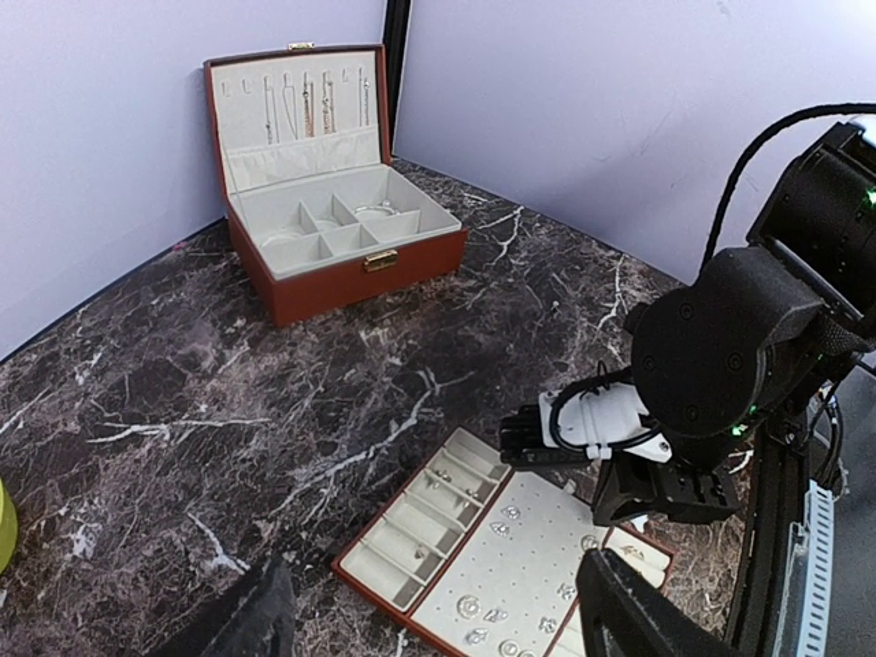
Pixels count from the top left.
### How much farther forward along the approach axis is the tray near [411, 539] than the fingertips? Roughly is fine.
0.16 m

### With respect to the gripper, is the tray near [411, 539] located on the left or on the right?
left

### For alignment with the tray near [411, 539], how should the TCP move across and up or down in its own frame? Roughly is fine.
left 0.01 m, then down 0.17 m

